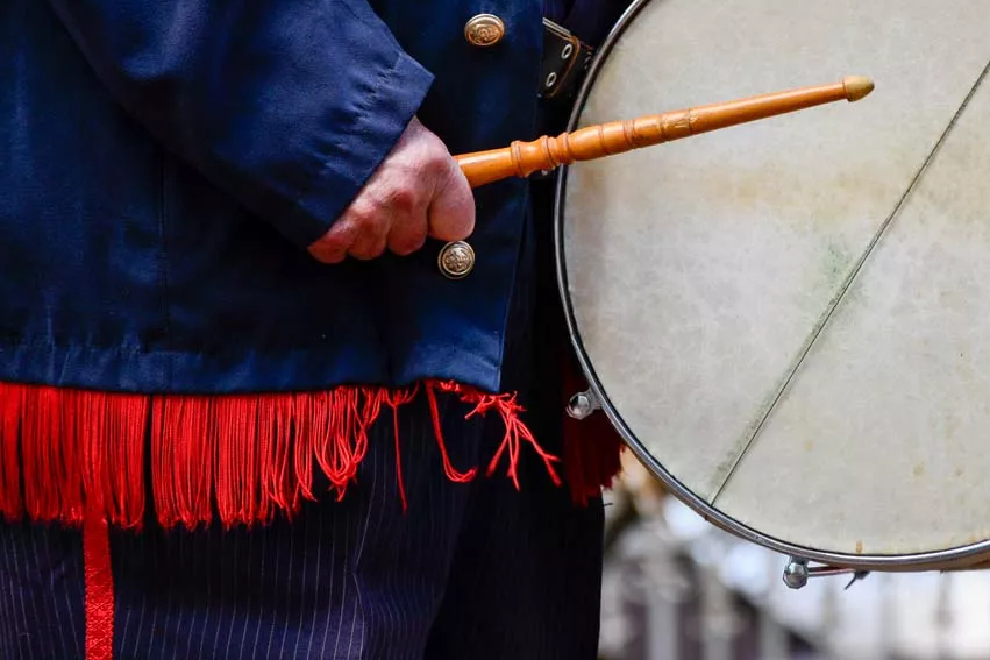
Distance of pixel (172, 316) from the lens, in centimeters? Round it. 160 centimeters.
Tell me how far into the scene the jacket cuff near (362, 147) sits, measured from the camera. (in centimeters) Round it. 157 centimeters.
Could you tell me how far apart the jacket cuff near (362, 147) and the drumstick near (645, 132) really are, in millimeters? 174 millimeters.
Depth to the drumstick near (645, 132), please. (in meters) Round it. 1.64 meters.
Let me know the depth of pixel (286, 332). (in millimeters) 1618 millimeters.
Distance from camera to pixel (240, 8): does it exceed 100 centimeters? Yes.
